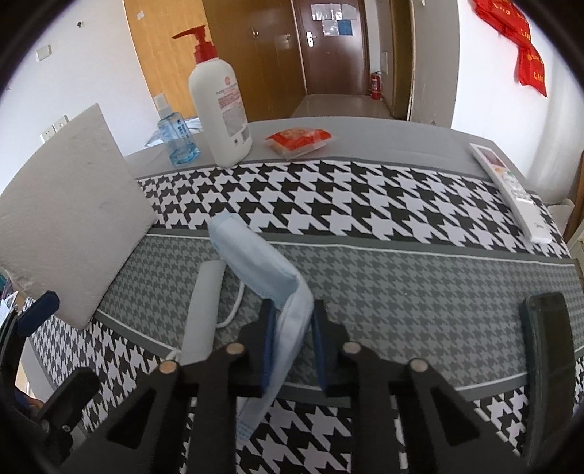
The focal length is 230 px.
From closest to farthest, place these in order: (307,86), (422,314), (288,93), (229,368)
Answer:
(229,368) → (422,314) → (288,93) → (307,86)

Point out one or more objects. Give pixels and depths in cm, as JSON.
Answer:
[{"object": "plastic sleeve", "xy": [204, 310], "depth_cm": 13.9}, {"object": "cloth", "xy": [402, 292], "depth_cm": 14.0}, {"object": "face mask", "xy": [263, 263], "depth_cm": 12.5}]

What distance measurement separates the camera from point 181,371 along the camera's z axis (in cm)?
6.6

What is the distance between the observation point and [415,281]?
0.467 feet

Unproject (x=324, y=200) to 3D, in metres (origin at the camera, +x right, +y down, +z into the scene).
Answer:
(0.030, -0.045, 0.208)

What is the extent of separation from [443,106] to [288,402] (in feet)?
4.739

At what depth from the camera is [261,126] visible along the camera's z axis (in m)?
0.356

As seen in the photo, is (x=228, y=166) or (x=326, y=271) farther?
(x=228, y=166)

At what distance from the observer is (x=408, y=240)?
16.5cm

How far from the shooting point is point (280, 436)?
9.4 cm

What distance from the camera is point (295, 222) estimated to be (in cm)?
19.4

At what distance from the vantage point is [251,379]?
6.7 centimetres

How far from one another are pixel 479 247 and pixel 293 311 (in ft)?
0.572

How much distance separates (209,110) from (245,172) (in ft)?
0.301

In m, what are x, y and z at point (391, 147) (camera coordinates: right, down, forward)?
(0.134, -0.135, 0.258)

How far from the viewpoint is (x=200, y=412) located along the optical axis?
47 mm

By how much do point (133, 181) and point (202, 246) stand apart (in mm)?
112
